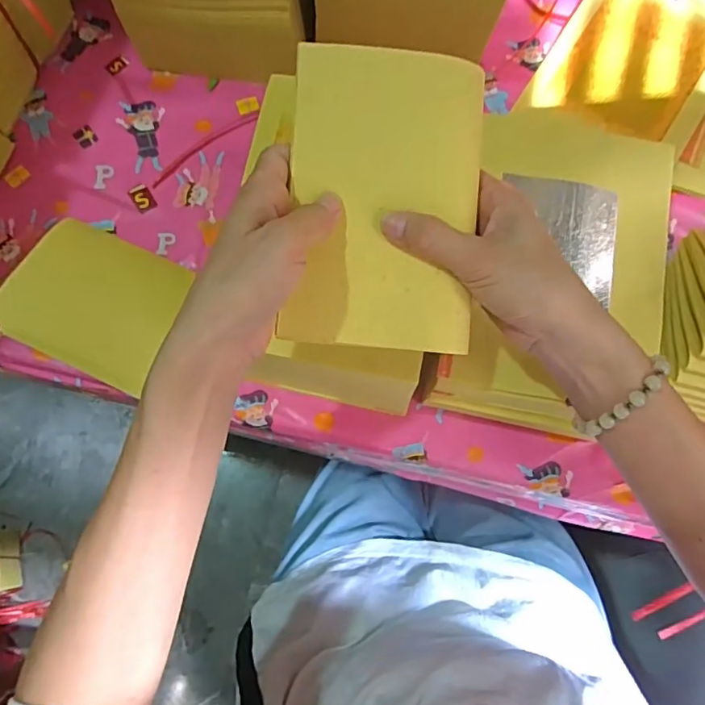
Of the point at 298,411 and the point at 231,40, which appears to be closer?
the point at 298,411

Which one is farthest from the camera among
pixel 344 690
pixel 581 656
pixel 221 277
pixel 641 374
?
pixel 581 656

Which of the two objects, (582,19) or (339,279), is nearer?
(339,279)

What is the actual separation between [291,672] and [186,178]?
45.5cm

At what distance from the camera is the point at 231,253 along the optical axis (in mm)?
253

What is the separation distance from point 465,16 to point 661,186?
21.5 cm

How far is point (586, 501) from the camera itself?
0.431 metres

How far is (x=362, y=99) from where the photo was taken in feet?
0.966

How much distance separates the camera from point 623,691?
0.485 meters

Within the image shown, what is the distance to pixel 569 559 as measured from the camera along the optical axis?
58.3 centimetres

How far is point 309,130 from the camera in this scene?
30.0 cm

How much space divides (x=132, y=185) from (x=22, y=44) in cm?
16.4

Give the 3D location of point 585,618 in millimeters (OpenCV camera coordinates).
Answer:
(232, 265, 533)

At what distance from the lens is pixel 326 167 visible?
304 mm

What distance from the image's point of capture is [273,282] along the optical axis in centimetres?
25.5

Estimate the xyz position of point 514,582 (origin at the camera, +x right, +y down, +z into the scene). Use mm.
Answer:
(169, 241, 559)

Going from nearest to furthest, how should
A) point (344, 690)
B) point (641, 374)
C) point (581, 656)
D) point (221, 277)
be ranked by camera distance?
point (221, 277), point (641, 374), point (344, 690), point (581, 656)

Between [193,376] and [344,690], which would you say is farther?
[344,690]

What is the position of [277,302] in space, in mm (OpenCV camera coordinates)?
(-37, -25, 262)

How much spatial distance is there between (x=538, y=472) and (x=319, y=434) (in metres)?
0.181

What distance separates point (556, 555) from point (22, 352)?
22.17 inches

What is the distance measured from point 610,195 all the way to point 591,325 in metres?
0.191

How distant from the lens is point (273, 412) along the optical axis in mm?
448
